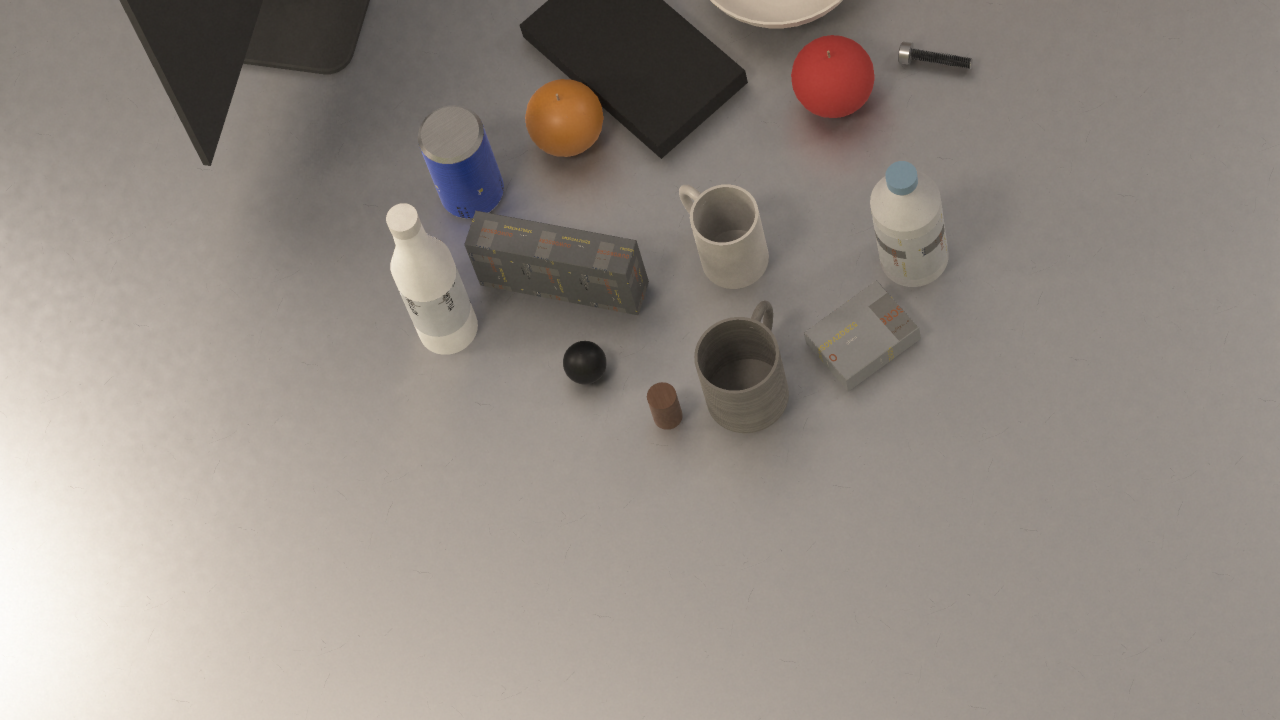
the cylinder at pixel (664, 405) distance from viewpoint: 11.4 ft.
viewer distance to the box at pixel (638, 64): 12.1 ft.
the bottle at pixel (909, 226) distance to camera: 11.3 ft.
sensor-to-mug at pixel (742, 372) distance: 11.6 ft.
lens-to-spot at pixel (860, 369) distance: 11.5 ft.
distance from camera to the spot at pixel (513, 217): 11.6 ft.
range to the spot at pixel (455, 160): 11.6 ft.
